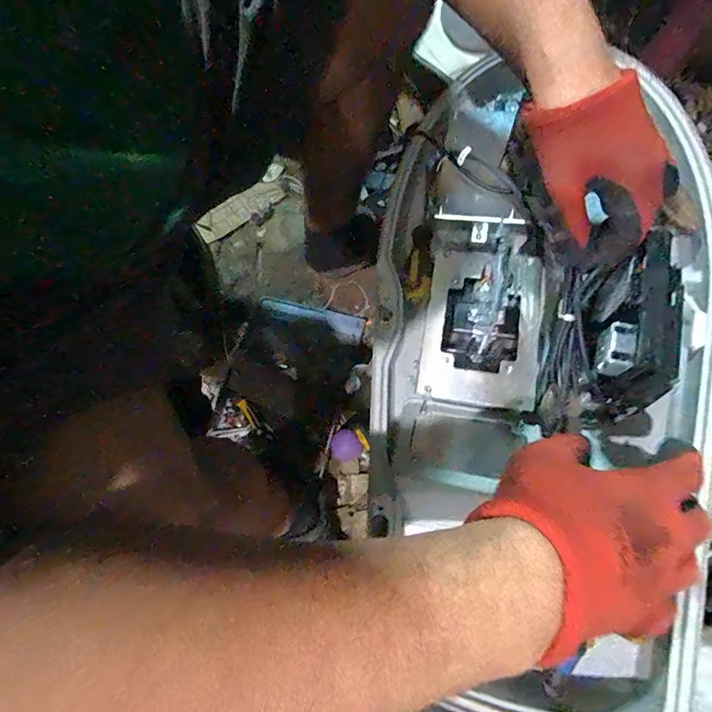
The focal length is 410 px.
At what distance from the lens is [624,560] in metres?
0.191

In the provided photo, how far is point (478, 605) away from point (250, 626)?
87 mm

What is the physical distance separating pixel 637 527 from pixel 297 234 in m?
0.773

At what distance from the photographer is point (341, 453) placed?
67.6 centimetres

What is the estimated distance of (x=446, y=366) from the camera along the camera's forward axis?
357 mm

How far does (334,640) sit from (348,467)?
0.561 m

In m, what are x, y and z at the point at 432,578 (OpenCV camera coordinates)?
(0.031, 0.089, 0.165)

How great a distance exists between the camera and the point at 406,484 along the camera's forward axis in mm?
308

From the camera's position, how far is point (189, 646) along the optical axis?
13.6cm

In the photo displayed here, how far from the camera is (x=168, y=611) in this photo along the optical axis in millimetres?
141

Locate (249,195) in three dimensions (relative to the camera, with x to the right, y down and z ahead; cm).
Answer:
(-22.4, -33.7, 86.6)

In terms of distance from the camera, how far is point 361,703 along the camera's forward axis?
0.150 metres

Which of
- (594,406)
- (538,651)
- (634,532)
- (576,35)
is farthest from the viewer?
(594,406)

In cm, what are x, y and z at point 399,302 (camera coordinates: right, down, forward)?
(3.9, -4.8, 36.6)

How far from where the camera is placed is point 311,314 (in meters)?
0.799

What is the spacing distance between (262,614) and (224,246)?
0.799m

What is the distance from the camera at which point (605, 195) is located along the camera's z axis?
0.278 metres

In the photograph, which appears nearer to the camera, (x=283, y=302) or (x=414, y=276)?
(x=414, y=276)

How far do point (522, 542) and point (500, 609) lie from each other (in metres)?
0.030

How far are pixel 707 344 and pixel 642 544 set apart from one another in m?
0.209

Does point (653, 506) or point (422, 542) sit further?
point (653, 506)

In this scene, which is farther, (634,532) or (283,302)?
(283,302)

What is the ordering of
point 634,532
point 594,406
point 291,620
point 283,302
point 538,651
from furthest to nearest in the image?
point 283,302 > point 594,406 > point 634,532 > point 538,651 > point 291,620
